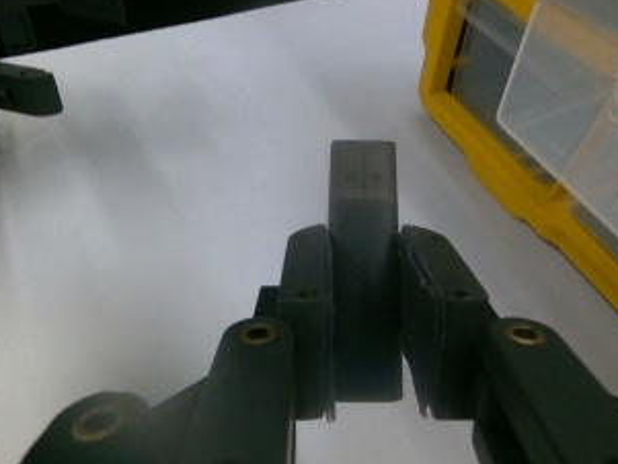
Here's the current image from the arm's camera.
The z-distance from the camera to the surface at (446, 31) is 0.296 m.
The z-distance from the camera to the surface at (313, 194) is 0.309 m.
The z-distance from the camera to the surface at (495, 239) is 0.282 m.
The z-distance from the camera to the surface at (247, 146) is 0.339 m.
